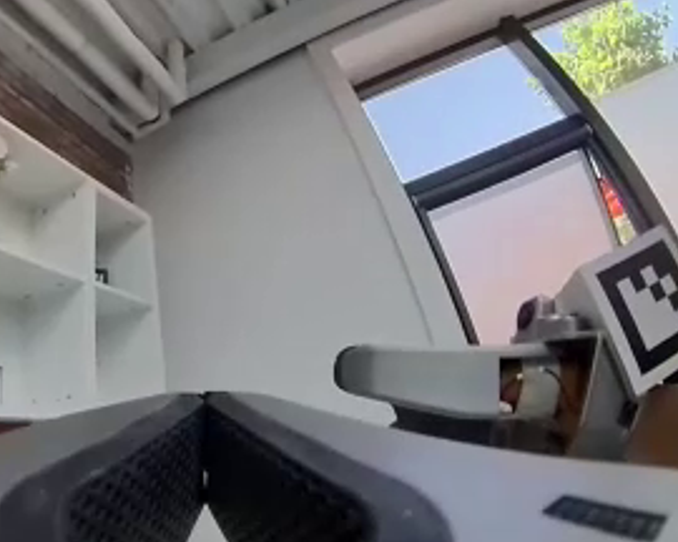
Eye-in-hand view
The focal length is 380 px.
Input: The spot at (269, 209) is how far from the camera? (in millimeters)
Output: approximately 1542 mm
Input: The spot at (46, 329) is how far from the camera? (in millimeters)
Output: approximately 790 mm
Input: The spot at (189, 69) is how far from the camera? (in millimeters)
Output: approximately 1709 mm
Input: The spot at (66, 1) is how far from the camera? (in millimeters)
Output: approximately 929 mm
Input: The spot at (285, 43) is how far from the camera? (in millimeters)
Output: approximately 1675 mm
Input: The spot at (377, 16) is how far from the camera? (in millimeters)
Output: approximately 1667 mm
